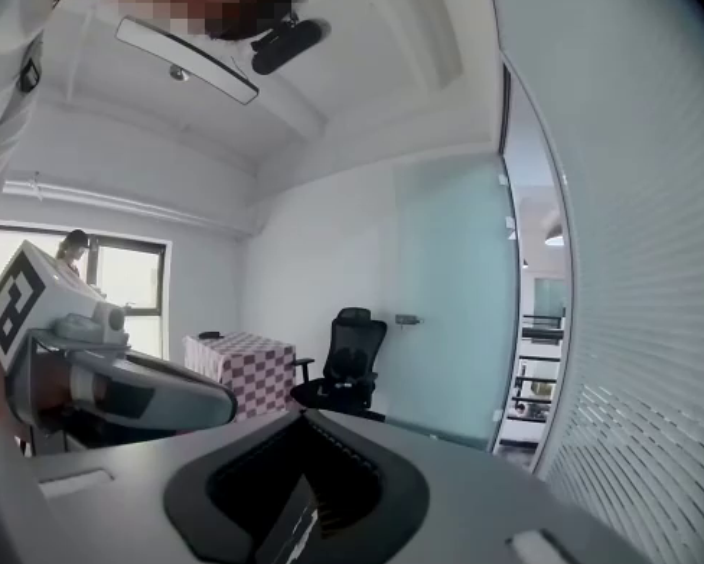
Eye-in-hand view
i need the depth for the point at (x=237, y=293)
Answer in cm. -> 291.0
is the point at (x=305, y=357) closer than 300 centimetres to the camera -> yes
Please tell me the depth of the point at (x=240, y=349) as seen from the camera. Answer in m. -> 1.378
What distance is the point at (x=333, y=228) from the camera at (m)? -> 2.245
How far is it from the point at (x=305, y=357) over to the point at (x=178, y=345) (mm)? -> 1696
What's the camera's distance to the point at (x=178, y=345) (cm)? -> 215.5
